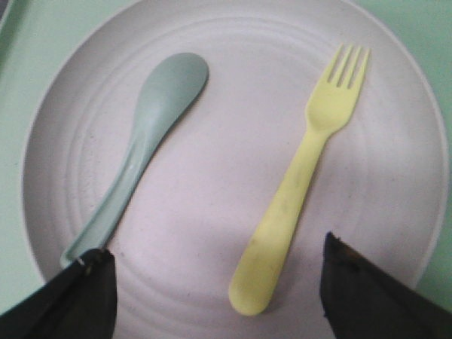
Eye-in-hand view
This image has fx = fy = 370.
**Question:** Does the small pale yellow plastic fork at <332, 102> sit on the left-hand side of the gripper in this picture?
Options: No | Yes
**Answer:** No

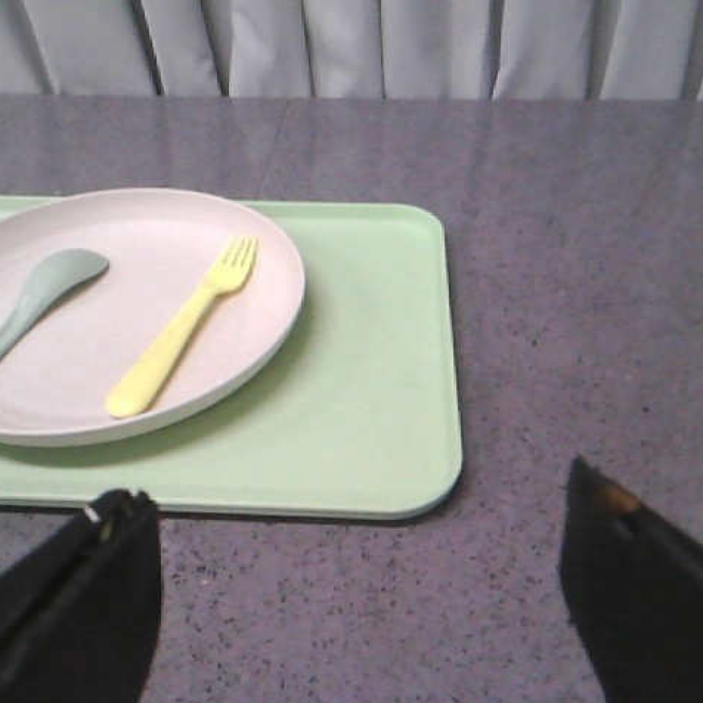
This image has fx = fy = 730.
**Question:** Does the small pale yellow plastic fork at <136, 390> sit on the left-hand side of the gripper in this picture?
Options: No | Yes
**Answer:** Yes

